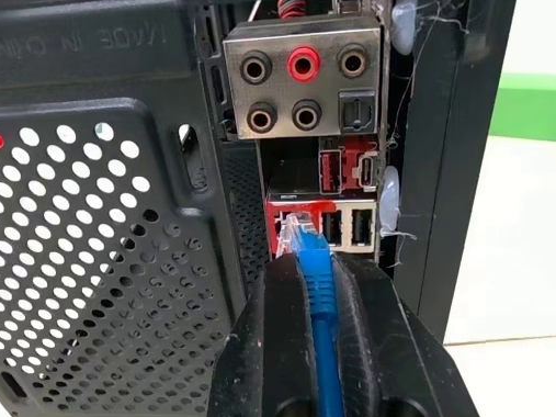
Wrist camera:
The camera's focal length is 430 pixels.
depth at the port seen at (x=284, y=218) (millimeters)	132
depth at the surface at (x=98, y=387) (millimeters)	181
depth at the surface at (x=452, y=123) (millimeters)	111
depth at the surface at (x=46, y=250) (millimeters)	139
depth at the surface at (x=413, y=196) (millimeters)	123
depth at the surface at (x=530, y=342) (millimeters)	233
